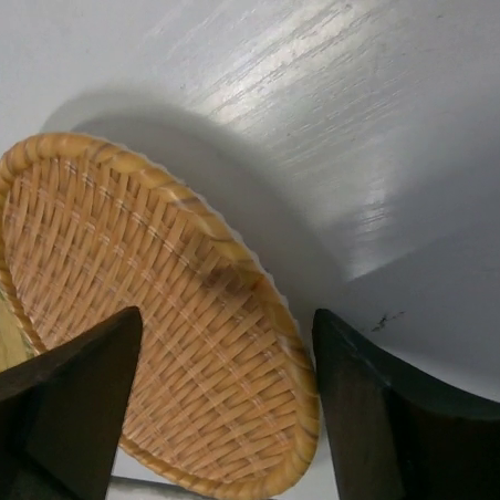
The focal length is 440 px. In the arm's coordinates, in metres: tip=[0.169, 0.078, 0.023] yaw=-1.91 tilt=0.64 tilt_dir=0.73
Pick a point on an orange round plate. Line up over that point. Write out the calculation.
Orange round plate: at (156, 343)
Going straight down, the gripper lands at: (227, 317)
Gap right in the image ≈ -0.035 m
Gap up in the image ≈ -0.029 m
Image right, in the arm's axes = (cos(yaw), sin(yaw)) = (cos(-1.91), sin(-1.91)) = (-0.333, -0.943)
Image up, in the arm's axes = (-sin(yaw), cos(yaw)) = (0.943, -0.333)
Move = gap right × image right + gap up × image up = -0.035 × (-0.333, -0.943) + (-0.029) × (0.943, -0.333) = (-0.016, 0.043) m
Target = tip + move = (0.169, 0.078) + (-0.016, 0.043) = (0.153, 0.121) m
Distance to move = √((-0.016)² + 0.043²) = 0.046 m
Lined up already (within 0.02 m)? 0.046 ≥ 0.02, so no
